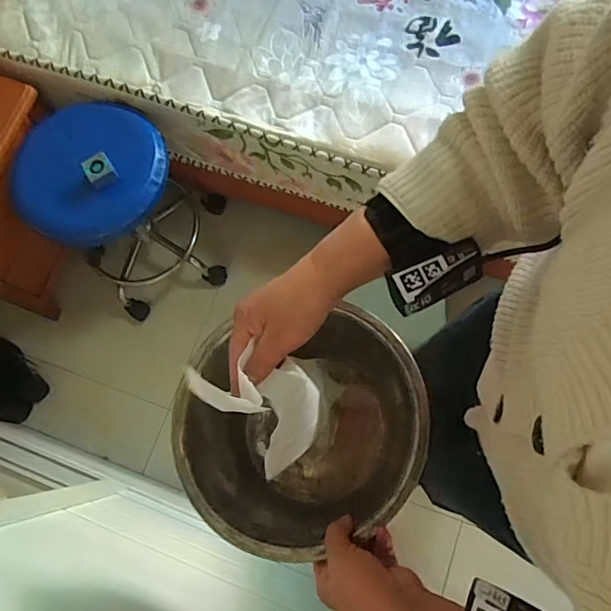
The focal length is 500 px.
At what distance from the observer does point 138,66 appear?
3.469ft

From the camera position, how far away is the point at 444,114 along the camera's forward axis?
989 millimetres

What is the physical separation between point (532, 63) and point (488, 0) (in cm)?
92.2

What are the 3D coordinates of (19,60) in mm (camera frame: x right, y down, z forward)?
(-607, -519, 1053)

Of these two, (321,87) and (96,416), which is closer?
(321,87)

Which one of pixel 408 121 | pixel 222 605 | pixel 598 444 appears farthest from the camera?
pixel 408 121

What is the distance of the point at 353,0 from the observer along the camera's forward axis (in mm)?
1085

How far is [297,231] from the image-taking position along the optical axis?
1472 millimetres

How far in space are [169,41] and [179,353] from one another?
0.782 metres

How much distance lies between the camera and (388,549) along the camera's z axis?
17.15 inches

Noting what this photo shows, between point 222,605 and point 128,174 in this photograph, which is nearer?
point 222,605

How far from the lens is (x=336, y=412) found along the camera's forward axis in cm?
58.0

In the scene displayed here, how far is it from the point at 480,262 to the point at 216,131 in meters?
0.816

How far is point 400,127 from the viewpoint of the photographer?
968mm

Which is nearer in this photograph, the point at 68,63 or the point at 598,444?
the point at 598,444

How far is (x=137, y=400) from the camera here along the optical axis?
1.358m

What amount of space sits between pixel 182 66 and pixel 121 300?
62.2 centimetres

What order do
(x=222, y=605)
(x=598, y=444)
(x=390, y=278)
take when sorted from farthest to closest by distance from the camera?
1. (x=222, y=605)
2. (x=390, y=278)
3. (x=598, y=444)

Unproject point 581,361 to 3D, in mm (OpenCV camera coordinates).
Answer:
(136, 27, 244)

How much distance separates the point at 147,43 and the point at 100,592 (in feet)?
3.390

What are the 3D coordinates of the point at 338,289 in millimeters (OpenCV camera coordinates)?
(26, -13, 381)

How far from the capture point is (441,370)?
707 millimetres

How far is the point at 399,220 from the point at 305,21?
3.017 ft
